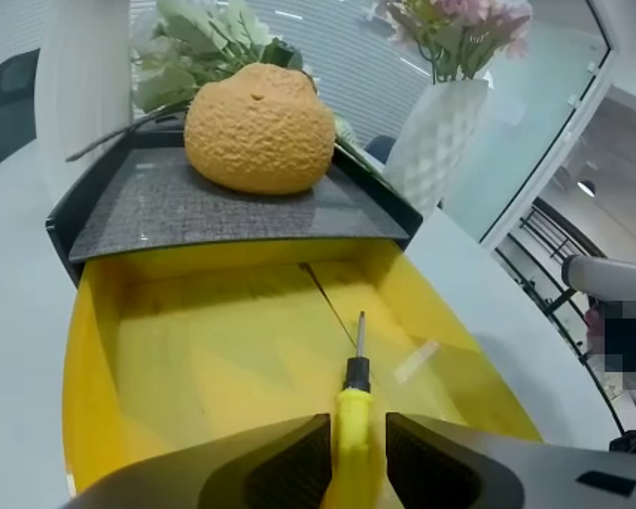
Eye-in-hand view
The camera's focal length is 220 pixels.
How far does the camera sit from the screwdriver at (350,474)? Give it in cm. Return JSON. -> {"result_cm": 7.1}
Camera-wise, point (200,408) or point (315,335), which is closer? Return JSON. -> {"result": "point (200,408)"}
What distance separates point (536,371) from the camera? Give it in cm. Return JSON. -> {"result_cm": 15.7}
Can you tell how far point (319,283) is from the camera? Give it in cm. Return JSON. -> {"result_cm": 17.5}
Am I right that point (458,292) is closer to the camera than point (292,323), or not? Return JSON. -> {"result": false}
